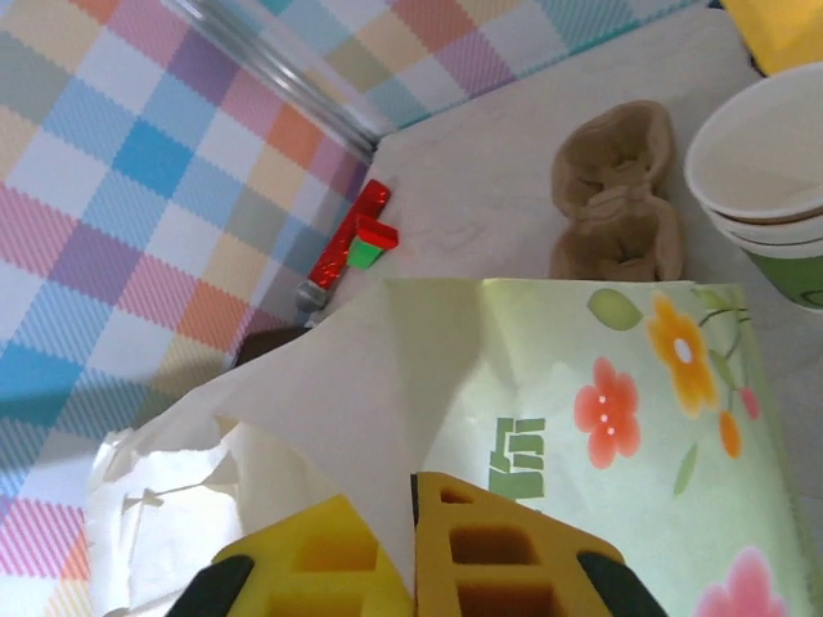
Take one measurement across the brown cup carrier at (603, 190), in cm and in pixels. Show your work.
Actual size ≈ 9.4 cm
Opposite edges: (553, 190), (661, 190)
Size in pixels = 661 − 553 = 108 px
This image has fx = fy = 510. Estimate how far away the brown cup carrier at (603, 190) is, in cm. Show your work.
Depth = focal length × actual size / size in pixels = 510 × 9.4 / 108 = 44.4 cm
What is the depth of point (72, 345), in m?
0.659
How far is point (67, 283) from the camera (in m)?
0.658
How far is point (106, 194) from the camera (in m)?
0.690
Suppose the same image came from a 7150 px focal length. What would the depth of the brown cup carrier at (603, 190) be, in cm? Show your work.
Depth = focal length × actual size / size in pixels = 7150 × 9.4 / 108 = 622.3 cm
